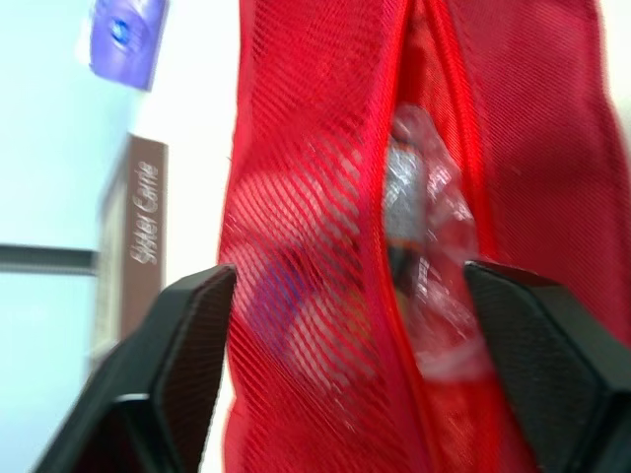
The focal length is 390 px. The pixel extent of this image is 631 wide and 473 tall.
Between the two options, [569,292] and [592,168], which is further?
[592,168]

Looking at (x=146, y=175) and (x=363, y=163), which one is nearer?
(x=363, y=163)

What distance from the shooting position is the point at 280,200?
0.452 feet

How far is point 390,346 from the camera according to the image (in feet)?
0.302

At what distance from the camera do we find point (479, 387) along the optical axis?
0.293 feet

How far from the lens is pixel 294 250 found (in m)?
0.128

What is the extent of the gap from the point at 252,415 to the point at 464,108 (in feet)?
0.415

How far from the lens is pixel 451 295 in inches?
4.00

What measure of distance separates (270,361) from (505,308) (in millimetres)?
82

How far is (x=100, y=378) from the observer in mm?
61

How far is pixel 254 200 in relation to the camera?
0.152 meters

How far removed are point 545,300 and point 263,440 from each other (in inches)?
4.31

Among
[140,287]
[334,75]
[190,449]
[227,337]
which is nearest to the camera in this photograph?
[190,449]

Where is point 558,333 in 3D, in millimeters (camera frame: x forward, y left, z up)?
(64, -40, -16)

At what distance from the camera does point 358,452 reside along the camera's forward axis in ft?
0.335

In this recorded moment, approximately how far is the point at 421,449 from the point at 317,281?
0.169 ft

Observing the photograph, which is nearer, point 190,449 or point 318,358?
point 190,449

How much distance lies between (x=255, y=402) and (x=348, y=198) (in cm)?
8.5

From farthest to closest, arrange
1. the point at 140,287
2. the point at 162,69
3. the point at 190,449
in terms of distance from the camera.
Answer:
the point at 162,69 > the point at 140,287 > the point at 190,449

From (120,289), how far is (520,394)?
0.315 meters

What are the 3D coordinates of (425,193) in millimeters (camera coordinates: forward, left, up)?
(109, -30, 12)

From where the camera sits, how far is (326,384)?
0.367ft

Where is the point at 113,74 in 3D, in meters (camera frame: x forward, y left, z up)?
(0.467, 0.250, 0.199)
